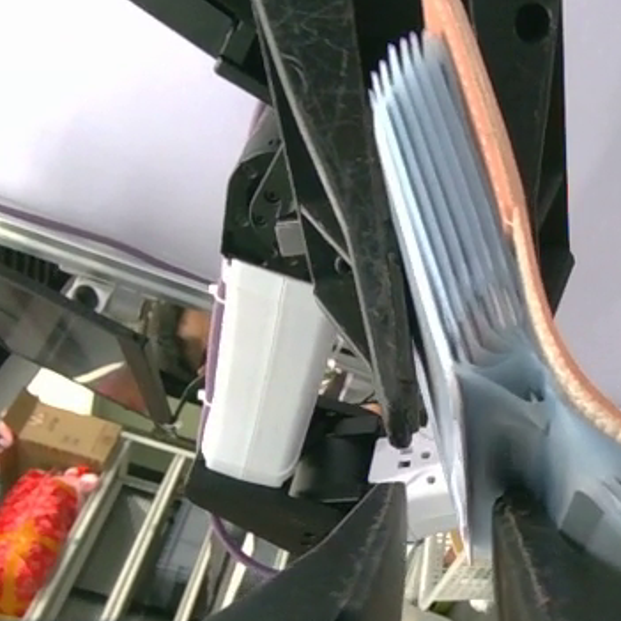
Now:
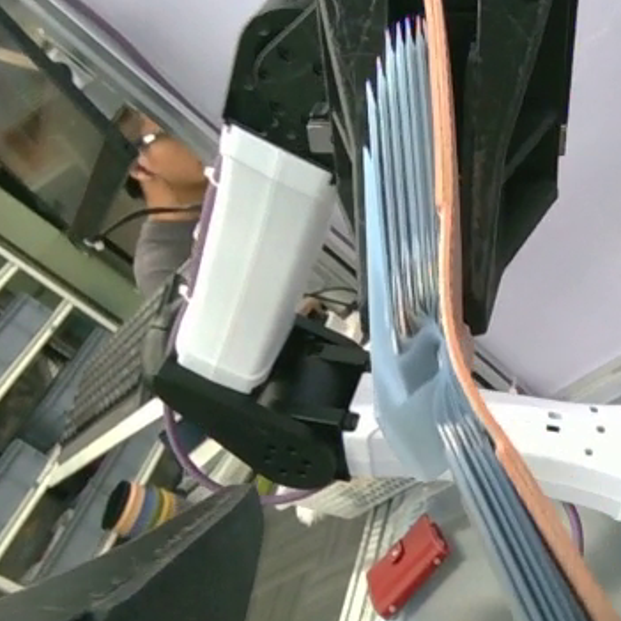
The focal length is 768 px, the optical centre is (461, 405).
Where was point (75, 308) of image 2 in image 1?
hidden
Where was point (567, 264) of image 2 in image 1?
[590, 284]
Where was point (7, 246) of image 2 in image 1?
[171, 442]
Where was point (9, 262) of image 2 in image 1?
[176, 455]
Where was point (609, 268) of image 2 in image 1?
out of view
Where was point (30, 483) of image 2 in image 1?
out of view
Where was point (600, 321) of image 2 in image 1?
out of view
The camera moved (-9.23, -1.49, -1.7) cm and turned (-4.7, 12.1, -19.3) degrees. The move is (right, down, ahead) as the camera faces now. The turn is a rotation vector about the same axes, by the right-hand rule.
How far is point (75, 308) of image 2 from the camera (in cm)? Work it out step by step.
Same point in image 1: hidden, so can't triangulate
Depth ≈ 393.5 cm
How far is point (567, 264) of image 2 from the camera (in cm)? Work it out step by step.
Same point in image 1: (590, 284)
Lens distortion: small
With the camera's turn undone = (590, 284) rotated by (4.7, -12.1, 19.3) degrees = (473, 245)
Shift in x = 473 − 567 = -94 px
Pixels from centre = 473 − 461 = 12 px
Depth = (focal length × move right − pixels from centre × move ahead) ÷ shift = (768 × (-9.23) − 12 × (-1.7)) ÷ (-94) = (-7088.64 − (-20.4)) ÷ (-94) = -7068.24 ÷ (-94) = 75.2 cm
